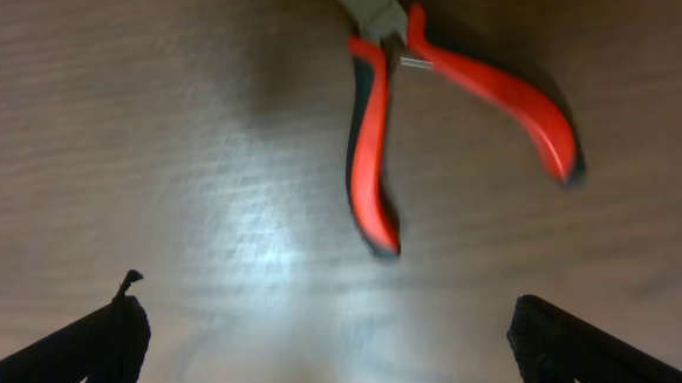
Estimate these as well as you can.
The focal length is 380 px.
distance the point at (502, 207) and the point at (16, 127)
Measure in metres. roughly 0.188 m
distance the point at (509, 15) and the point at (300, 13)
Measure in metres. roughly 0.066 m
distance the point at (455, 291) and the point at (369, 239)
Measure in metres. roughly 0.049 m
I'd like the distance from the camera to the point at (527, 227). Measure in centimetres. The depth is 15.0 cm.
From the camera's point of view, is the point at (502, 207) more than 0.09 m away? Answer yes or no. Yes
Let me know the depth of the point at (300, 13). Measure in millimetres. Depth: 121 mm.
